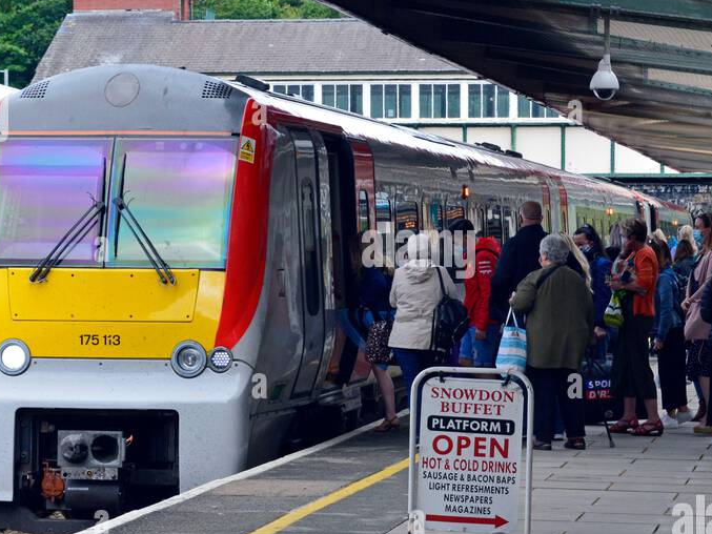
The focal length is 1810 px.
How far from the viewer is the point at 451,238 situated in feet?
64.6

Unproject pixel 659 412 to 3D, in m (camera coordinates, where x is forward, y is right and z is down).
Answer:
(17.85, 3.01, 1.44)

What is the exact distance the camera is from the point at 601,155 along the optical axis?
62.2 meters

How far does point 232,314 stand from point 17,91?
239cm

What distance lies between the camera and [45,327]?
1201cm

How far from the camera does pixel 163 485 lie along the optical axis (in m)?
12.0

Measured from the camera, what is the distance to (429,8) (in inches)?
672

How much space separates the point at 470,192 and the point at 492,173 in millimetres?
1939

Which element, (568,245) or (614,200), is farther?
(614,200)

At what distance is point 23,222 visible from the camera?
1226cm

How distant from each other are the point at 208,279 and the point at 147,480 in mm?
1386

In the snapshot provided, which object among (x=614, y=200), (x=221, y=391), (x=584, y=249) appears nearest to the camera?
(x=221, y=391)

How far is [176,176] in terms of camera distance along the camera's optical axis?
12.3 metres

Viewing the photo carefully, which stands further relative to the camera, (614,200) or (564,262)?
(614,200)

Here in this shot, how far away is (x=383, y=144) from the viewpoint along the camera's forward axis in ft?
55.2

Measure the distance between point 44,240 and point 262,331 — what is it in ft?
5.16

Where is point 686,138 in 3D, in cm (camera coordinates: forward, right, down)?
(3000, 548, -214)

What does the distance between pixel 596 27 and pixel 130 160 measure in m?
5.73

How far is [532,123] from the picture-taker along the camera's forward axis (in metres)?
65.6

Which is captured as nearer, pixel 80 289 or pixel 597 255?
pixel 80 289

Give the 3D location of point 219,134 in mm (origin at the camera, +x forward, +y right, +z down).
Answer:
(12433, -931, -907)

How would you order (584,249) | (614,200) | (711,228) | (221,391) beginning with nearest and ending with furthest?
(221,391), (711,228), (584,249), (614,200)

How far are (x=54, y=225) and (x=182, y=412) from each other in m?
1.57
